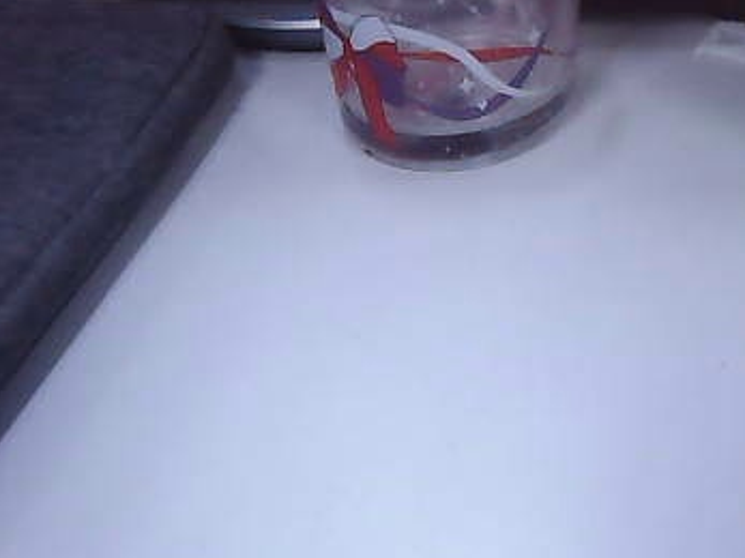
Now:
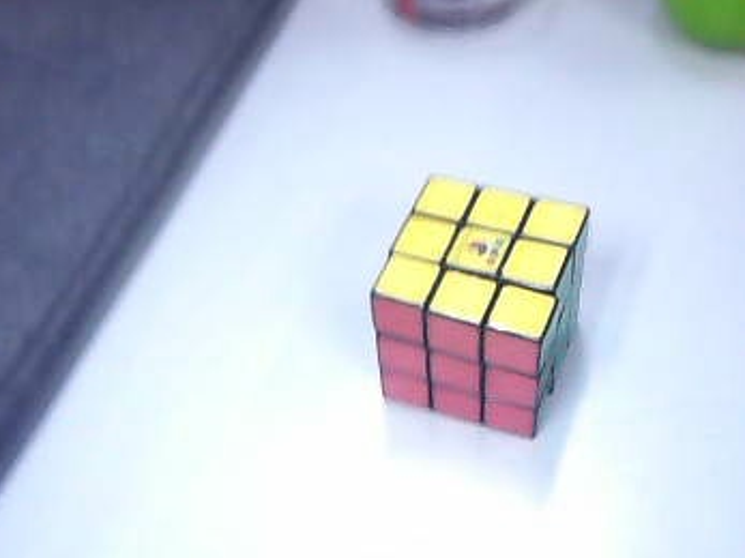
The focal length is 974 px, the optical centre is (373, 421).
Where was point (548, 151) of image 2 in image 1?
[645, 343]
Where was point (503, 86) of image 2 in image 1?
[547, 239]
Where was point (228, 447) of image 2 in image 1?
out of view
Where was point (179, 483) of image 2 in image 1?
out of view
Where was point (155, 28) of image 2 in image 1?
out of view
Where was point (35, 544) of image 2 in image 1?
out of view
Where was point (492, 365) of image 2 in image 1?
out of view
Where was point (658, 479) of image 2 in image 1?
out of view
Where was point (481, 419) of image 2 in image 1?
out of view
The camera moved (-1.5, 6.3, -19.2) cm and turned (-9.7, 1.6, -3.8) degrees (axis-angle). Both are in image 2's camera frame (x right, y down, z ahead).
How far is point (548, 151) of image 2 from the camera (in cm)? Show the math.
In image 1: (645, 343)
Lens distortion: small
Corrected for the turn = (645, 343) rotated by (9.7, -1.6, 3.8) degrees = (633, 192)
Shift in x = 633 - 548 = 85 px
Pixels from centre = 633 - 373 = 260 px
Depth = (focal length * move right - pixels from centre * move ahead) / shift = (974 * (-1.5) - 260 * (-19.2)) / 85 = (-1461 - (-4992)) / 85 = 3531 / 85 = 41.5 cm
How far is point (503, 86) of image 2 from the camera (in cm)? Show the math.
In image 1: (547, 239)
Lens distortion: small
Corrected for the turn = (547, 239) rotated by (9.7, -1.6, 3.8) degrees = (544, 74)
Shift in x = 544 - 503 = 41 px
Pixels from centre = 544 - 373 = 171 px
Depth = (focal length * move right - pixels from centre * move ahead) / shift = (974 * (-1.5) - 171 * (-19.2)) / 41 = (-1461 - (-3283.2)) / 41 = 1822.2 / 41 = 44.4 cm
